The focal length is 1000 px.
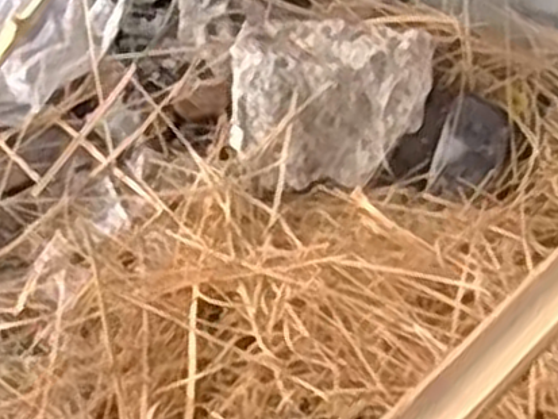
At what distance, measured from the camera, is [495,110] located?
108.5 centimetres

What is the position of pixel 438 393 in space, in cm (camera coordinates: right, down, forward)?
(6.1, 7.1, 37.9)

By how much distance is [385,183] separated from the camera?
3.518ft

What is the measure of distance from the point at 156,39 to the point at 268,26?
0.142m

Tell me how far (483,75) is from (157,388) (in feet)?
1.760

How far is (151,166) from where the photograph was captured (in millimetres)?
1094

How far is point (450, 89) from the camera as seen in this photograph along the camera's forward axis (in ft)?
3.848

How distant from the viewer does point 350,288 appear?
3.131 feet

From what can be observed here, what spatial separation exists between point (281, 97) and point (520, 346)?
69.6 centimetres

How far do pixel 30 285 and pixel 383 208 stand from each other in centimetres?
36.5

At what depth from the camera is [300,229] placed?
40.57 inches

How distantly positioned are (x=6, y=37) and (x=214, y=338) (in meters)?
0.471

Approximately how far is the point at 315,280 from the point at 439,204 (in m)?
0.175

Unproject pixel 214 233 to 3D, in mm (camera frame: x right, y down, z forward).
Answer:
(-65, 24, 1003)

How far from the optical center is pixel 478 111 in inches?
42.57

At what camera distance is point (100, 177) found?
3.504ft

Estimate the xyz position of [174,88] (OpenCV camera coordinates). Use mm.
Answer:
(-118, -138, 1143)

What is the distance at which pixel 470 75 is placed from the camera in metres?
1.164
